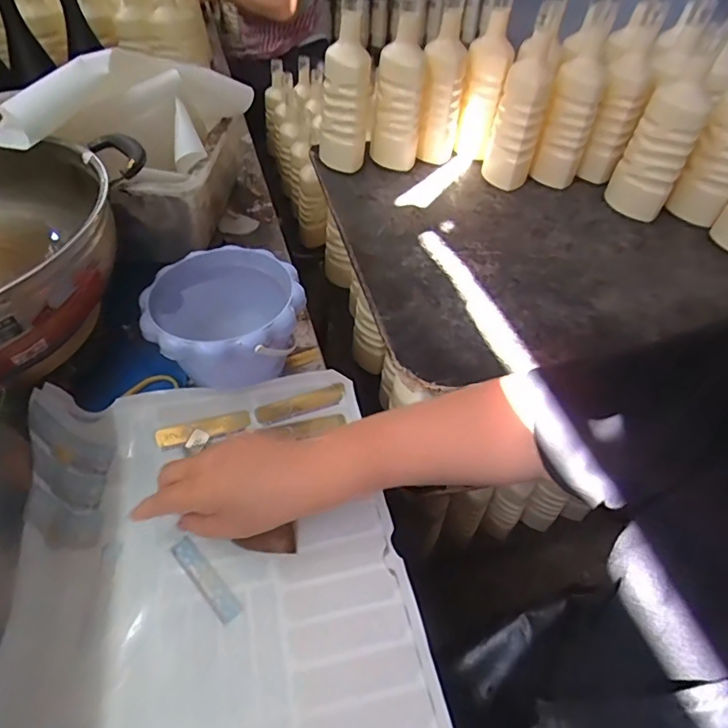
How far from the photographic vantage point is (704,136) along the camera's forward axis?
0.721 meters

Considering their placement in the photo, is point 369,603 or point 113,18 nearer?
point 369,603

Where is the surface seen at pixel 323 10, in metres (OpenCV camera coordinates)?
(-0.128, -1.101, 1.501)

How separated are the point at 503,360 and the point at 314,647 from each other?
35.1 cm

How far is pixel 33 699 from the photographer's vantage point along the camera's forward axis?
33.8 cm

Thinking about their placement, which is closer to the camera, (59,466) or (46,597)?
(46,597)

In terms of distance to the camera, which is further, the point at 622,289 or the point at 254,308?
the point at 622,289

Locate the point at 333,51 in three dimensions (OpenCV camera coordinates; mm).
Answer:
(-46, -469, 726)

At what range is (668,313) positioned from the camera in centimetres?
65.0

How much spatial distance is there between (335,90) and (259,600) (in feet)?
2.385

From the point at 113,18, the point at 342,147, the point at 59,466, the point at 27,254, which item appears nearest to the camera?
the point at 59,466

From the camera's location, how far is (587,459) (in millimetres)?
328

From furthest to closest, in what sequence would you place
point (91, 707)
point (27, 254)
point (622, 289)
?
point (622, 289) → point (27, 254) → point (91, 707)

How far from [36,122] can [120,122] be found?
0.107 meters

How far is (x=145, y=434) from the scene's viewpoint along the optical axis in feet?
1.645

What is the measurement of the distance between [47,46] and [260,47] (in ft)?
2.899

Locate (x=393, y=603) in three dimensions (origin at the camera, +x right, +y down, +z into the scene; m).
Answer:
(0.024, 0.195, 0.412)

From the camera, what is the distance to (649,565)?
24.2 cm

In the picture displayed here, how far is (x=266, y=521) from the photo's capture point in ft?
1.296

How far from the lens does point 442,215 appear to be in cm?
81.3

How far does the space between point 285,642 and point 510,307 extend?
44.6 centimetres

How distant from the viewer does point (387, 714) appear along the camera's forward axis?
0.362m

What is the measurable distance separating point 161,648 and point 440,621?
2.242 feet
